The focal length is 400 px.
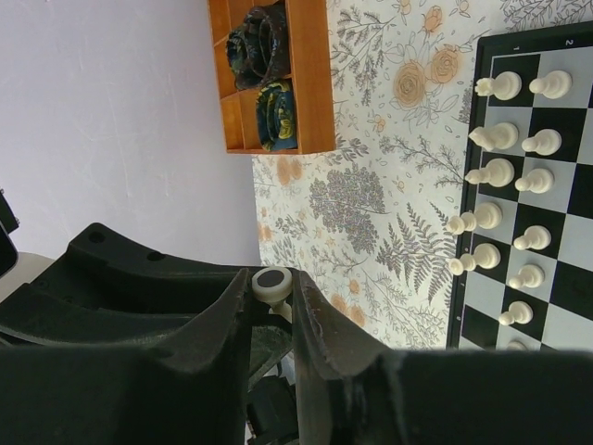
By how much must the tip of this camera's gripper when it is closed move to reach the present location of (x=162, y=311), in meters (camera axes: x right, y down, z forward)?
(-0.055, 0.022, 0.037)

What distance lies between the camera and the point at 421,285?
0.403m

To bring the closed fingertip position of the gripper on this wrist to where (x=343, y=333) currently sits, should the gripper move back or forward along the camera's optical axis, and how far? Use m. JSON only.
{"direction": "back", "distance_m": 0.065}

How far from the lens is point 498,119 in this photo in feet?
0.925

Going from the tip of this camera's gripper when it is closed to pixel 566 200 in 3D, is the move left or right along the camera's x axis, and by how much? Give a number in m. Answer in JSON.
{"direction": "right", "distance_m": 0.175}

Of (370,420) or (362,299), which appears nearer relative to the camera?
(370,420)

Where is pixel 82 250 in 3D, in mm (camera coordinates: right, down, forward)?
(-101, 13, 184)

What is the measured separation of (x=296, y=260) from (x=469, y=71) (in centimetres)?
38.7

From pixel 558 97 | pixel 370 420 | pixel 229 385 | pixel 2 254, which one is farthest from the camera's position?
pixel 558 97

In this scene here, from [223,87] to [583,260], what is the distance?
1.781 feet

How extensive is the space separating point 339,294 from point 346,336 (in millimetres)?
465

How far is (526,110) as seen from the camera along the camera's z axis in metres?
0.265

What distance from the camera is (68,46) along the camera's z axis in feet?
1.856

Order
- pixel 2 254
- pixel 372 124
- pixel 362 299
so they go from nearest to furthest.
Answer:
pixel 2 254
pixel 372 124
pixel 362 299

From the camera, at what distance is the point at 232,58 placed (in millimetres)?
527

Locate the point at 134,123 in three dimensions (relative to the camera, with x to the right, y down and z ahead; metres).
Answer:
(-0.262, -0.159, 0.635)

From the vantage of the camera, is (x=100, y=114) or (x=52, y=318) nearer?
(x=52, y=318)

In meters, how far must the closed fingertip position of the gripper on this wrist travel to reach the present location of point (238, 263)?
0.650

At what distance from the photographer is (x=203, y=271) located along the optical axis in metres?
0.175

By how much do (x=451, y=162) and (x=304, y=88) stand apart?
18.9cm

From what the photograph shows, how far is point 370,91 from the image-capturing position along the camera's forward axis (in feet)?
1.354

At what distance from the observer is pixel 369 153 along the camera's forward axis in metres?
0.433

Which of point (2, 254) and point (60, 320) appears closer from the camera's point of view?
point (60, 320)

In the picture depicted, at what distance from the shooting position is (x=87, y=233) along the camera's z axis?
7.68 inches

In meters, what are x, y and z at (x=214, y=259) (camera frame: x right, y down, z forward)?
(-0.158, 0.070, 0.760)

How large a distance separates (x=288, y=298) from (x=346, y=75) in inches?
14.19

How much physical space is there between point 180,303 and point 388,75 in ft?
1.003
